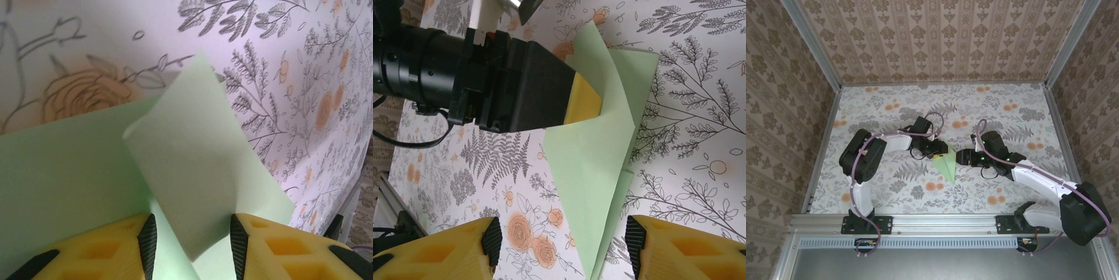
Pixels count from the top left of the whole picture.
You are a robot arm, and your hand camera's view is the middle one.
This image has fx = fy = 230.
Determine whether the paper plane at (x=600, y=157) is within 20 centimetres of the end-effector fingertips. Format: JSON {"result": true}
